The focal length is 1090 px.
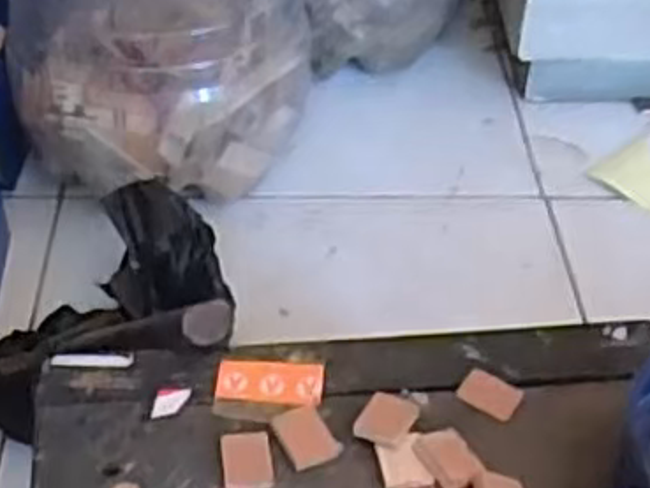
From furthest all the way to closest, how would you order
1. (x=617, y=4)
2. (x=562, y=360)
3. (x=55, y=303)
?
(x=617, y=4), (x=55, y=303), (x=562, y=360)

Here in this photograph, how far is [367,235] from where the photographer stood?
2.867ft

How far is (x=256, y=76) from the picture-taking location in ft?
2.70

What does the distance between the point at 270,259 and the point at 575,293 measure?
22.6cm

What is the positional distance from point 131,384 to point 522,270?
0.45 m

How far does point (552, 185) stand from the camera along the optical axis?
3.054ft

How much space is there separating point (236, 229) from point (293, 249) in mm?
47

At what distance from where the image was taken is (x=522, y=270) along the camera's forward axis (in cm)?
85.0

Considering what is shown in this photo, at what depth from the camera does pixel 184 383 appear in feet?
1.55

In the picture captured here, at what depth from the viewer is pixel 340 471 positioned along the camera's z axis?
1.439ft

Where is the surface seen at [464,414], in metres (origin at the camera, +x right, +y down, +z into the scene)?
(0.058, 0.072, 0.466)

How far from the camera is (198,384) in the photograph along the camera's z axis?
1.546 feet

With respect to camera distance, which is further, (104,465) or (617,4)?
(617,4)

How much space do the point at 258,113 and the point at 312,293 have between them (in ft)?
0.47

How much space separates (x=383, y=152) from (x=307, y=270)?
0.17 m

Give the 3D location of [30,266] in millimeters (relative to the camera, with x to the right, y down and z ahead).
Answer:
(-230, 18, 836)

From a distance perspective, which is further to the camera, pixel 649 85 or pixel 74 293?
pixel 649 85

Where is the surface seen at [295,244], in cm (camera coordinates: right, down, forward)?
(-2.4, 0.0, 85.4)

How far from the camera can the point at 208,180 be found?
83.0cm

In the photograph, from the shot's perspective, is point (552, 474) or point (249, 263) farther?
point (249, 263)

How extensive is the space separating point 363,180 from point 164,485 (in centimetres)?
52.8

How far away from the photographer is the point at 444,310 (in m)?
0.82

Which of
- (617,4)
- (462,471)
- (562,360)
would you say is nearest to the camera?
(462,471)
